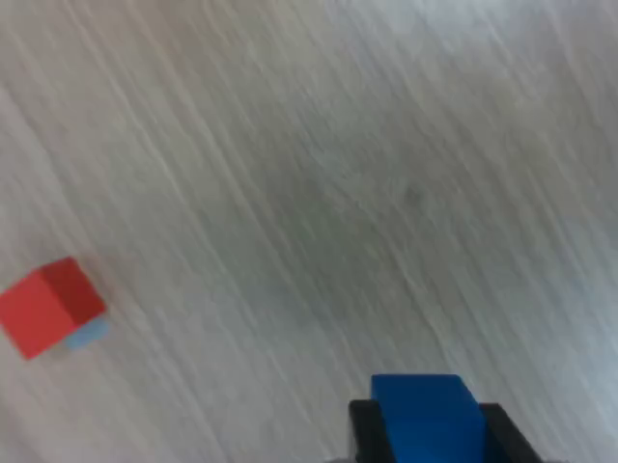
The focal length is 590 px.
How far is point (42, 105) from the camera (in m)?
0.223
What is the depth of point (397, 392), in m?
0.158
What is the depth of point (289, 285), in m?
0.225
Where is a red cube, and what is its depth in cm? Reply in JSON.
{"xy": [54, 301], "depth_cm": 21.0}
